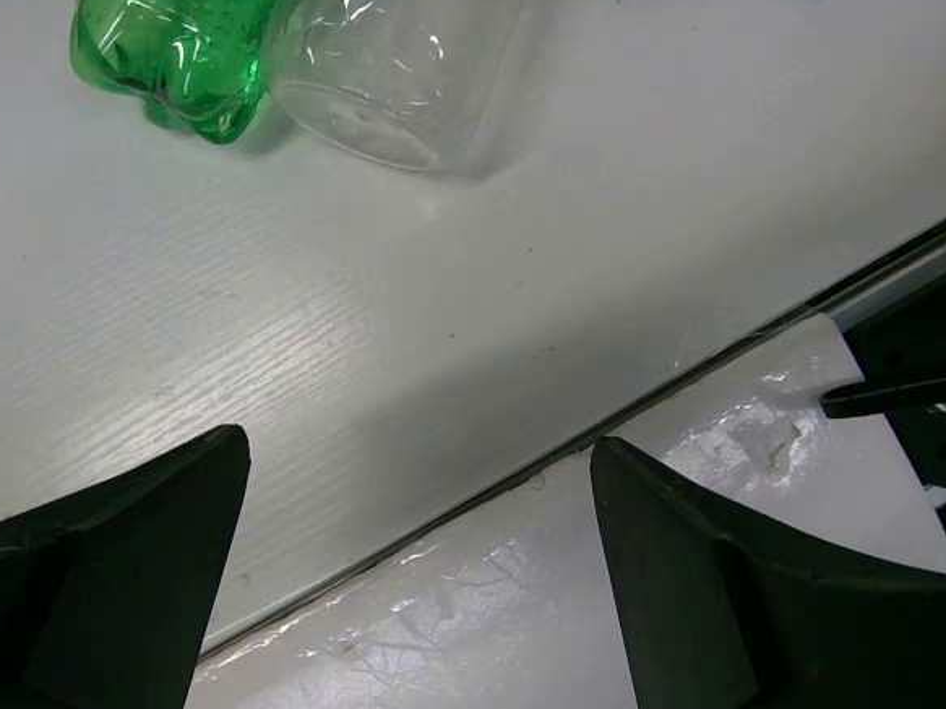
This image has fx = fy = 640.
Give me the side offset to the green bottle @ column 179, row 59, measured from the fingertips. For the green bottle @ column 179, row 59: 0.077 metres left.
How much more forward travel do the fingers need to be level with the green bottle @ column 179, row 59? Still 0.119 metres.
